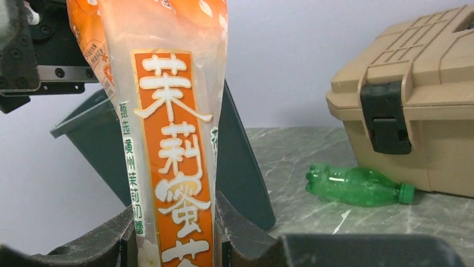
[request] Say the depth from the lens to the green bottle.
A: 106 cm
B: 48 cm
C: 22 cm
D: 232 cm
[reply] B
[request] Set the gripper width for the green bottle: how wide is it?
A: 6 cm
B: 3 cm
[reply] A
